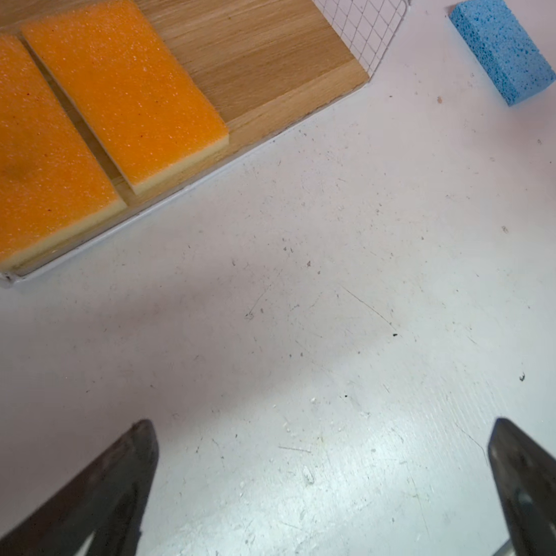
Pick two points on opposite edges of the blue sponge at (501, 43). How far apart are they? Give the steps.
Real size ≈ 12.3 cm
Edges: (471, 0), (535, 93)
Size in pixels = sqrt((535 - 471)^2 + (93 - 0)^2) = 113 px
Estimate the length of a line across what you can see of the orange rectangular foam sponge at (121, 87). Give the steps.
Real size ≈ 6.9 cm
Edges: (82, 116), (171, 52)
Size in pixels = sqrt((171 - 82)^2 + (116 - 52)^2) = 110 px
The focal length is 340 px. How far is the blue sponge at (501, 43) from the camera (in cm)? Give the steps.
Distance = focal length * real size / size in pixels = 340 * 12.3 / 113 = 37.0 cm
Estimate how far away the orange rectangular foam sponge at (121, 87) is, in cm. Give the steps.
Distance = focal length * real size / size in pixels = 340 * 6.9 / 110 = 21.3 cm
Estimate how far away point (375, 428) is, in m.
0.231
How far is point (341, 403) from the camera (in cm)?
22.9
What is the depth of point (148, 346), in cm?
20.5
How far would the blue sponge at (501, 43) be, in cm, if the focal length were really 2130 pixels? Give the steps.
Distance = focal length * real size / size in pixels = 2130 * 12.3 / 113 = 231.8 cm
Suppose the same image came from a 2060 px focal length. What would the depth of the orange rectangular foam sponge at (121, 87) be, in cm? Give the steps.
Distance = focal length * real size / size in pixels = 2060 * 6.9 / 110 = 129.2 cm
